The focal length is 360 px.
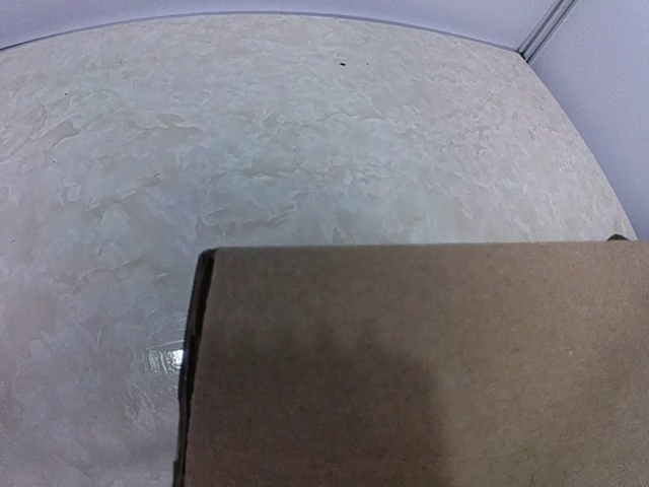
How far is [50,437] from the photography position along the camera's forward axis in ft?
0.550

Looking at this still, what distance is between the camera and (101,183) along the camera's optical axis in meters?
0.258

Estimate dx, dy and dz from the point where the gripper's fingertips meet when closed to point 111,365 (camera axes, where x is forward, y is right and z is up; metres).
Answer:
(0.110, -0.147, -0.032)

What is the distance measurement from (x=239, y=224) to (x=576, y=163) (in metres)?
0.521

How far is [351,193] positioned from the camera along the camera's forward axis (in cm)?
31.6

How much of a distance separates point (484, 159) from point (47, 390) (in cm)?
48.2

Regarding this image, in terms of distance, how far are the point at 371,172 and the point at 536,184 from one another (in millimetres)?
242

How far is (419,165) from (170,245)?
9.84 inches

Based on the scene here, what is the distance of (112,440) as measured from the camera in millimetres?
182

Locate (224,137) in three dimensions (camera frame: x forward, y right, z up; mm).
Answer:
(308, -92, 97)

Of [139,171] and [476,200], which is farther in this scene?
[476,200]

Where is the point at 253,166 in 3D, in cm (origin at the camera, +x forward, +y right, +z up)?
(30.3, -6.3, 6.7)

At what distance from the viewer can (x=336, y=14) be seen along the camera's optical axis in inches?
19.11

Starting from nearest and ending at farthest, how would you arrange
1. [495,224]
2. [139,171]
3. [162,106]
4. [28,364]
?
[28,364] → [139,171] → [162,106] → [495,224]

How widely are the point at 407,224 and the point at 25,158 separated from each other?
1.200ft

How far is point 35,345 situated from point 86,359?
0.045 meters

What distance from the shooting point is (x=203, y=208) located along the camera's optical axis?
27.3 cm

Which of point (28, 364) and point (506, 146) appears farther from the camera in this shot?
point (506, 146)

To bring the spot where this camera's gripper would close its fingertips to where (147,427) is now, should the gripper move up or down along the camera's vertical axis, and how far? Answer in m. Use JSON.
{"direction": "down", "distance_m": 0.070}

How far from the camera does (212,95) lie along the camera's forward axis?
328 millimetres

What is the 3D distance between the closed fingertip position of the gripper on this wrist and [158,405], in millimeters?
165

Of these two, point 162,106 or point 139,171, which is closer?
point 139,171

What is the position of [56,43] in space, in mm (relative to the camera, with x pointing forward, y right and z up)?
(314, -343, 256)

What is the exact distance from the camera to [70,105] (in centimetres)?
28.2

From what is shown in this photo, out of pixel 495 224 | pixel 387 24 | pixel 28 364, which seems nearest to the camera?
pixel 28 364

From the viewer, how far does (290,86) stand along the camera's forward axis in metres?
0.361

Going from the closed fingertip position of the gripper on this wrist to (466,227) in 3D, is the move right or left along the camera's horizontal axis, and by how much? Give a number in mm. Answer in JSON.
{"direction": "right", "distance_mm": 139}
